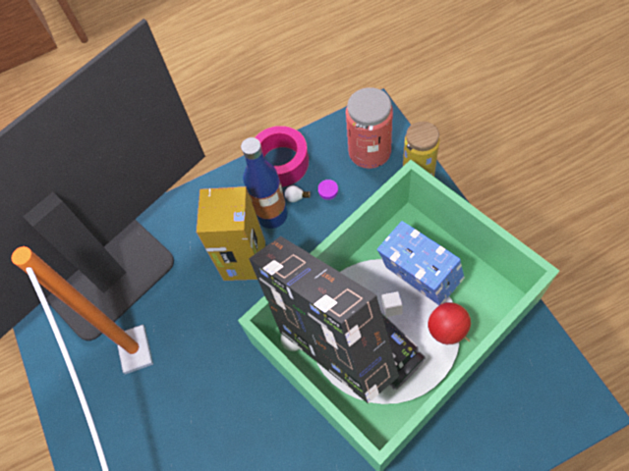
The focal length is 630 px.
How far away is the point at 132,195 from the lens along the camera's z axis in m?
1.079

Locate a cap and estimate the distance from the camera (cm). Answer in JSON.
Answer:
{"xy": [327, 189], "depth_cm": 120.0}

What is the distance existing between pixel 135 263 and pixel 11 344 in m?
0.870

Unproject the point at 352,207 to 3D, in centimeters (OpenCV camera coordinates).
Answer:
(7.1, -5.3, 119.3)

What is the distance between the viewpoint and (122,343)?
103.2 cm

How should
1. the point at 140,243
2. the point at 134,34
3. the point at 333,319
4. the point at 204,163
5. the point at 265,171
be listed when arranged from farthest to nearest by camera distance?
the point at 204,163 > the point at 140,243 > the point at 265,171 > the point at 134,34 > the point at 333,319

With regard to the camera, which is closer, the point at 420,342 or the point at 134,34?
the point at 134,34

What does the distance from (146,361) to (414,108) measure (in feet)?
4.268

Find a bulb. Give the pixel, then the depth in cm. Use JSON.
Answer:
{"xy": [296, 194], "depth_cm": 118.5}

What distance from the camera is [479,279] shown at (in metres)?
1.106

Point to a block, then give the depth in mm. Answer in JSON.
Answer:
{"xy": [392, 304], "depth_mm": 1002}

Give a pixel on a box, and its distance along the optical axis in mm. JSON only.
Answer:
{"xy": [327, 317], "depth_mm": 816}

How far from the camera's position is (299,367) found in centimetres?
106.3

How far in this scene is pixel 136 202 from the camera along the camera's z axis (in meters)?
1.099

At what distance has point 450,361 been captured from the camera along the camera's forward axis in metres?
1.022

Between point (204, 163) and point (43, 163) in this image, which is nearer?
point (43, 163)

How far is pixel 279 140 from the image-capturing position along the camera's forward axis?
4.093 ft

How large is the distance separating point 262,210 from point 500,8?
58.86 inches

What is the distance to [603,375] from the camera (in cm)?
162.7

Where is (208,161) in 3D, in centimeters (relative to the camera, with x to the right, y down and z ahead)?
(-33.9, -23.8, 202.1)
